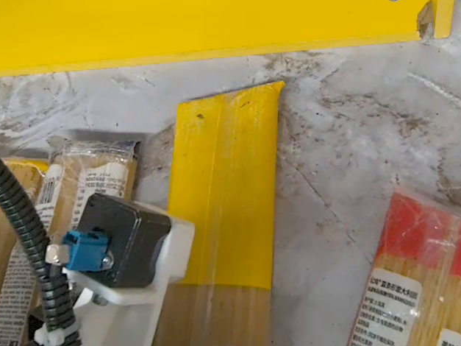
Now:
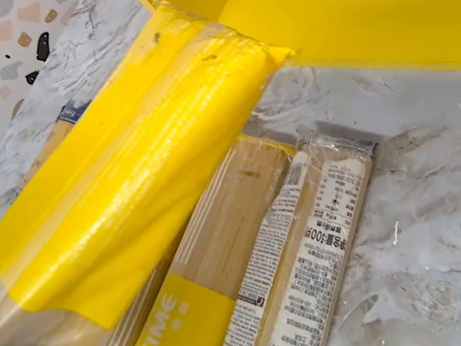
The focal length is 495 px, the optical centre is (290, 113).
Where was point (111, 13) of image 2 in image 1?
out of view
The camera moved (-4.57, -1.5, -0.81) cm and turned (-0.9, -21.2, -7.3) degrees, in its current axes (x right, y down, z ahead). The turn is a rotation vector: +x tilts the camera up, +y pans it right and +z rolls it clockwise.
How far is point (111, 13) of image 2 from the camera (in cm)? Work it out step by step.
Match in image 1: out of view, so can't triangulate
Depth by eye ≈ 76.2 cm
